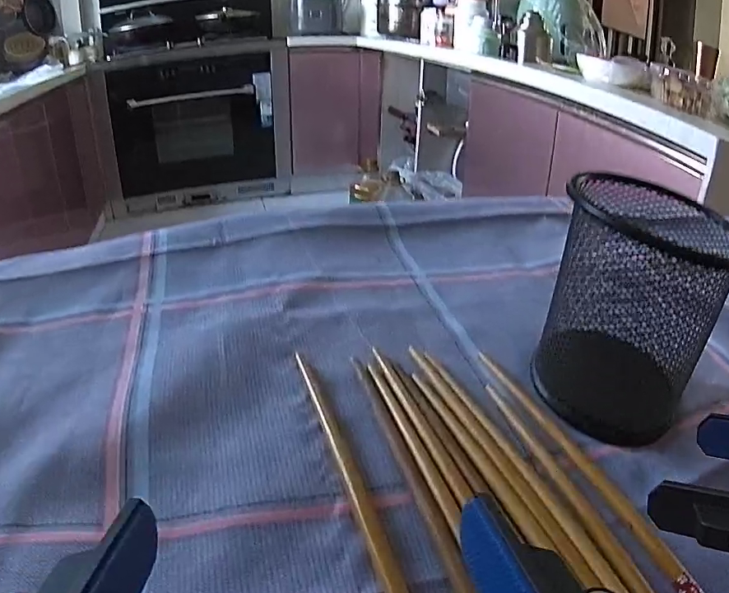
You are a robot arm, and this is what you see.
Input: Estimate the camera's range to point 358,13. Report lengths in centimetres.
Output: 243.3
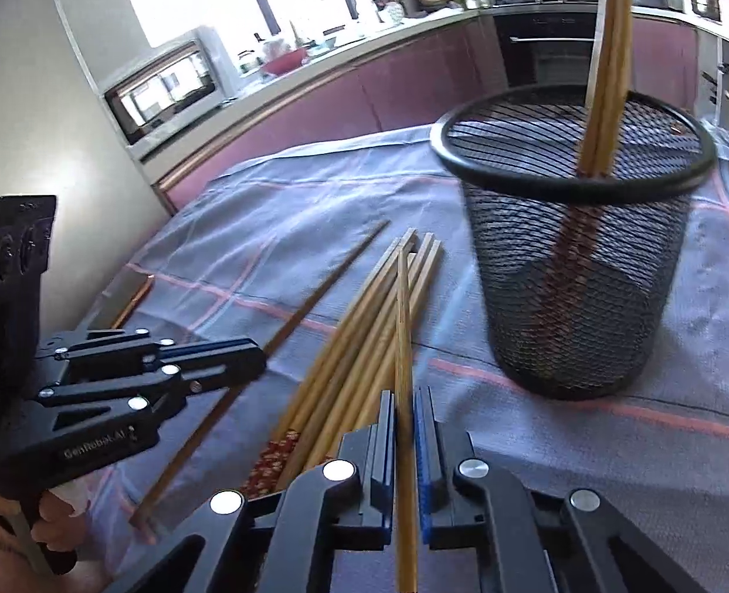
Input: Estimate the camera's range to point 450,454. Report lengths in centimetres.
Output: 8.3
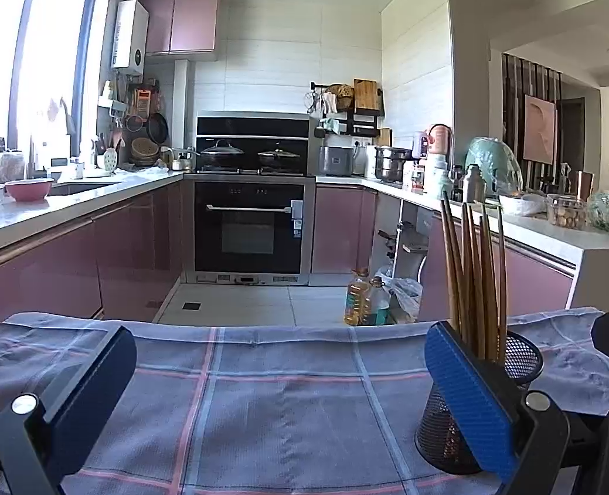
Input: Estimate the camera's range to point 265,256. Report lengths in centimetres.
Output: 248.9
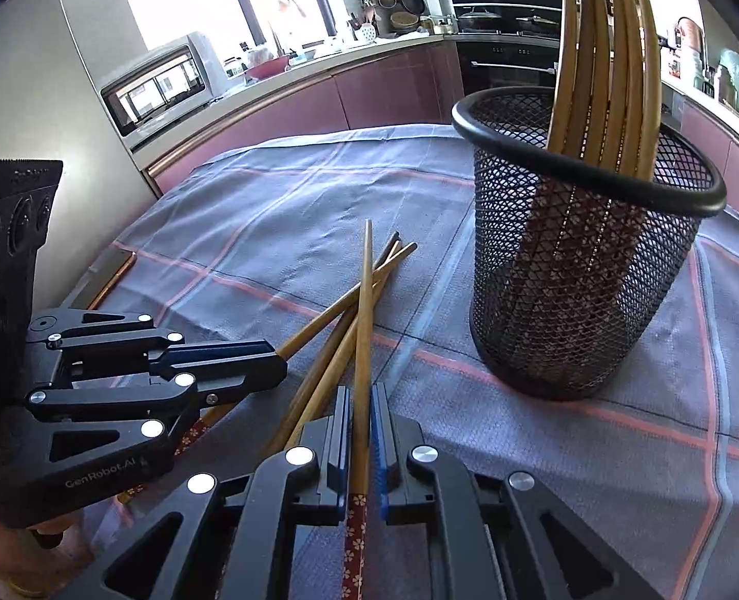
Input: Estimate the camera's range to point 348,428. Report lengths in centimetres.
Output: 9.1
